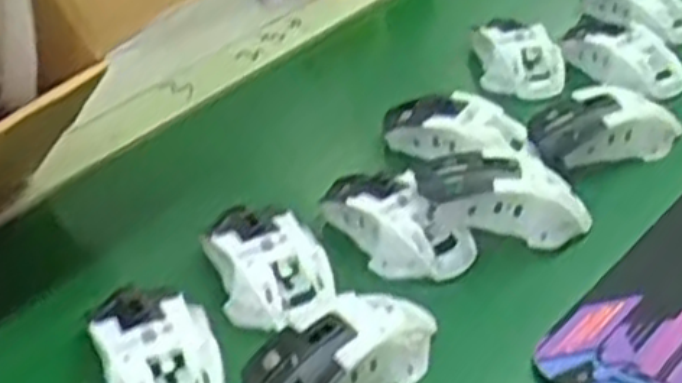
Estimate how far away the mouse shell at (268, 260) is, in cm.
59.8
